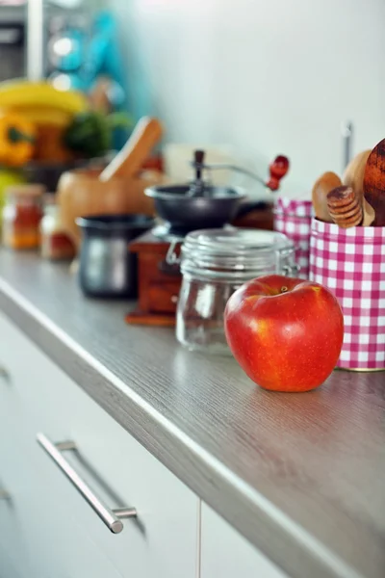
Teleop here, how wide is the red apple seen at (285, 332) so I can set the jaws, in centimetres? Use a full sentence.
The true width of the red apple seen at (285, 332) is 8.5cm.
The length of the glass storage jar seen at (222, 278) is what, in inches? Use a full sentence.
The estimate for the length of the glass storage jar seen at (222, 278) is 4.5in.
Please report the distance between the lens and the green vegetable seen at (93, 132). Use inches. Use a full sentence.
From the lens, the green vegetable seen at (93, 132) is about 69.8in away.
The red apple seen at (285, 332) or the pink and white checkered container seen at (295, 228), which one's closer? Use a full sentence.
Between the pink and white checkered container seen at (295, 228) and the red apple seen at (285, 332), the one closer to the camera is the red apple.
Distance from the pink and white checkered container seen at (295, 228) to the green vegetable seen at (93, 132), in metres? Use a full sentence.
The straight-line distance between the green vegetable seen at (93, 132) and the pink and white checkered container seen at (295, 228) is 0.639m.
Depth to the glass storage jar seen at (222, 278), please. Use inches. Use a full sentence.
Relative to the camera, the glass storage jar seen at (222, 278) sits at a depth of 44.5in.
